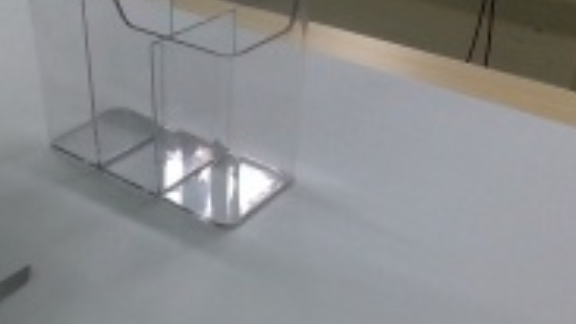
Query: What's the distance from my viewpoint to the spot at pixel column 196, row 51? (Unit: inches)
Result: Its depth is about 10.7in.
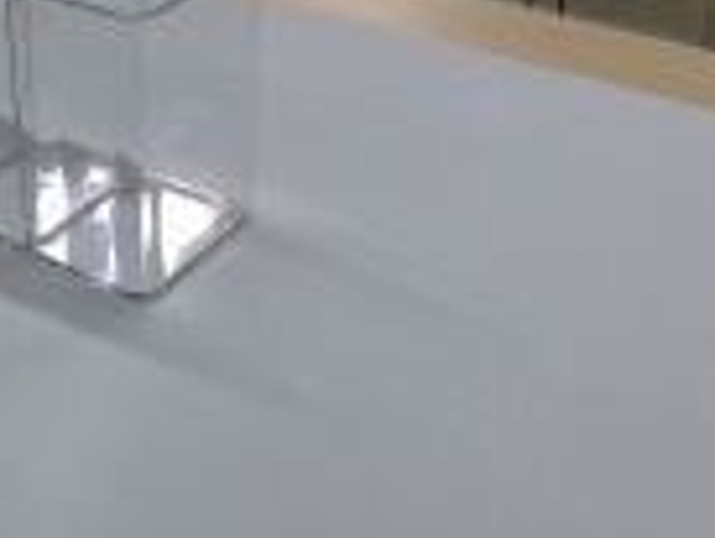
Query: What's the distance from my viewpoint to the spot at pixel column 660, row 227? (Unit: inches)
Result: Its depth is about 14.4in.
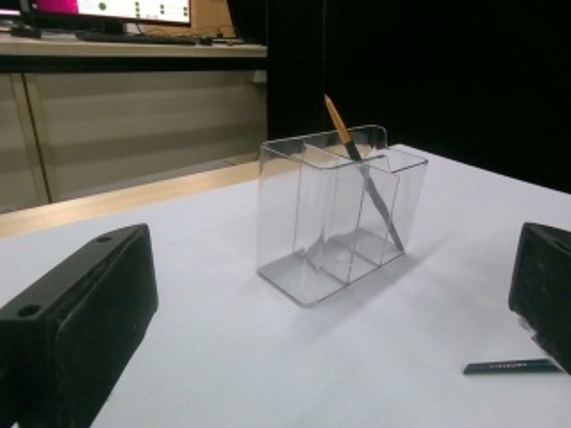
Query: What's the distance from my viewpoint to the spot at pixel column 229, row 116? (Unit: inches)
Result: Its depth is about 71.3in.
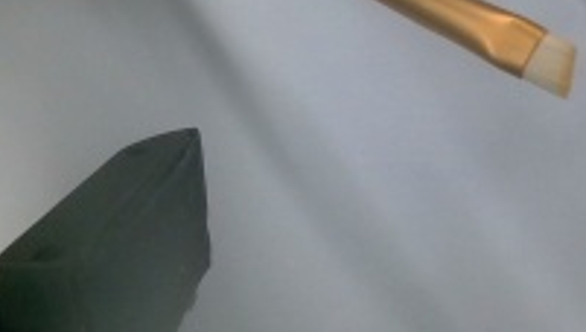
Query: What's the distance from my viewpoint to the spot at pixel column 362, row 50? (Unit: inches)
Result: Its depth is about 8.4in.
